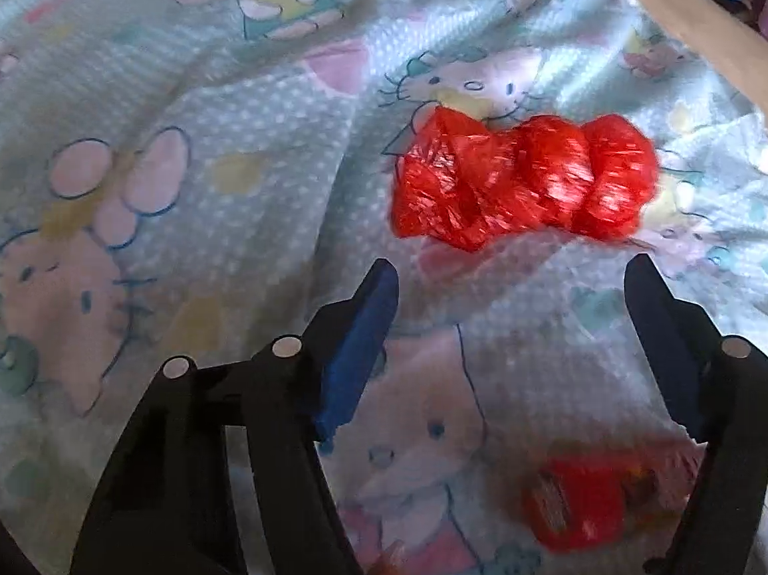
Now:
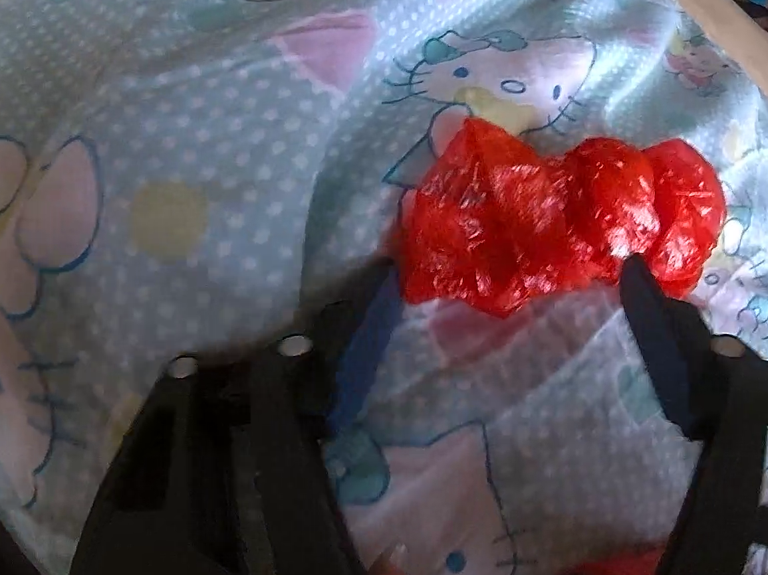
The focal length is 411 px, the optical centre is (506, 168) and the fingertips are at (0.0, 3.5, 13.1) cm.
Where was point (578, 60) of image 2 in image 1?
[527, 63]
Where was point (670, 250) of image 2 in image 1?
[603, 194]
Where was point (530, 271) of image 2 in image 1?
[489, 211]
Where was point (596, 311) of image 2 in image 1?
[548, 245]
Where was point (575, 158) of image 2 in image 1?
[519, 129]
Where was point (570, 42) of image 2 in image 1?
[522, 50]
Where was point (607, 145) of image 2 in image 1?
[546, 119]
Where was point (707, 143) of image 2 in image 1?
[651, 120]
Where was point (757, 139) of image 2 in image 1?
[711, 116]
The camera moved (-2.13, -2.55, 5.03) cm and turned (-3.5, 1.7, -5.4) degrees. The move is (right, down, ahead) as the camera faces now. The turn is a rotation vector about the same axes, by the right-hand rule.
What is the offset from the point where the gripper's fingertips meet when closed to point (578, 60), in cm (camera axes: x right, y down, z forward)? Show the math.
In image 1: (527, 63)
Lens distortion: small
Without the rotation = (527, 63) rotated by (3.5, -1.7, 5.4) degrees = (526, 38)
Parallax in x = 526 - 578 = -52 px
Pixels from centre = 526 - 506 = 20 px
Depth = (focal length × move right - pixels from centre × move ahead) / parallax = (411 × (-2.13) - 20 × 5.03) / (-52) = (-875.43 - 100.6) / (-52) = -976.03 / (-52) = 18.8 cm
Right of the camera ≈ 3.4 cm
Down from the camera ≈ -5.1 cm
From the fingertips = (right, down, depth) - fingertips = (3.4, -5.1, 18.8) - (0.0, 3.5, 13.1) = (3.4, -8.6, 5.7) cm
Between the fingers? no
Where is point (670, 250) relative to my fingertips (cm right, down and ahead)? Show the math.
In image 1: (603, 194)
Lens distortion: too large to triangulate
Estimated depth ≈ 14.7 cm
Right of the camera ≈ 6.3 cm
Down from the camera ≈ 3.2 cm
From the fingertips = (right, down, depth) - fingertips = (6.3, 3.2, 14.7) - (0.0, 3.5, 13.1) = (6.3, -0.3, 1.6) cm
Between the fingers? no
